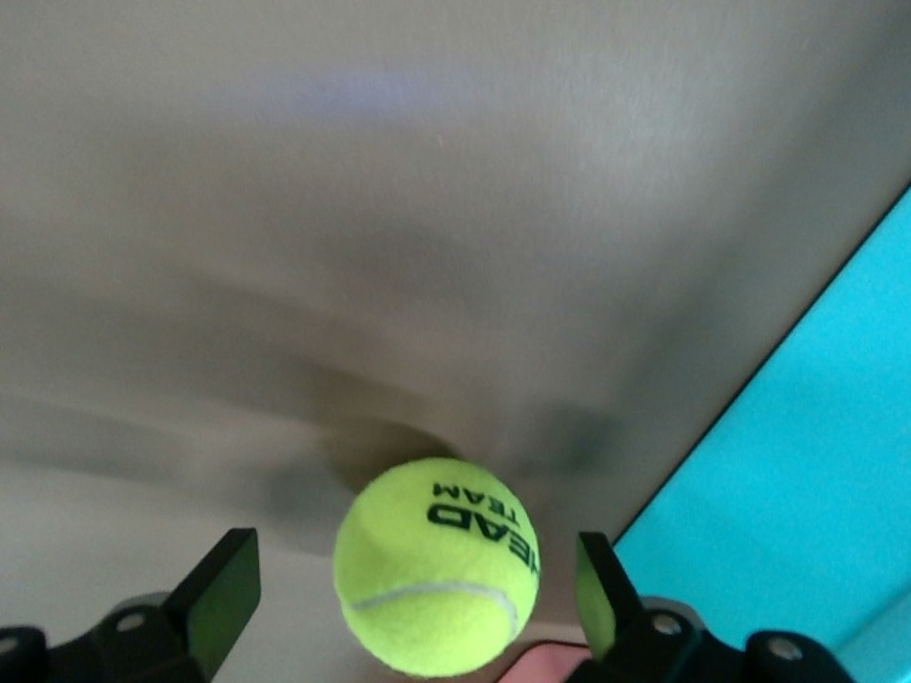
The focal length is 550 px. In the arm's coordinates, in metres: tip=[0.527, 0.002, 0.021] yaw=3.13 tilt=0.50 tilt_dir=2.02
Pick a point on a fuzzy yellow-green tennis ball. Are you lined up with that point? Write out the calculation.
Fuzzy yellow-green tennis ball: pixel (437, 565)
Spot straight below the gripper: (422, 544)
Gap right in the picture ≈ 0.000 m
Gap up in the picture ≈ 0.024 m, after correcting for the viewing angle (in raw pixels, the point is below the landing spot)
Picture right, in the arm's axes = (cos(yaw), sin(yaw)) = (cos(3.13), sin(3.13)) = (-1.000, 0.012)
Picture up, in the arm's axes = (-sin(yaw), cos(yaw)) = (-0.012, -1.000)
Move = gap right · picture right + gap up · picture up = 0.000 · (-1.000, 0.012) + 0.024 · (-0.012, -1.000) = (0.000, -0.024) m
Target = tip + move = (0.527, 0.002) + (0.000, -0.024) = (0.527, -0.022) m
Distance to move = √(0.000² + (-0.024)²) = 0.024 m
Lined up (within 0.02 m)? 0.024 ≥ 0.02, so no
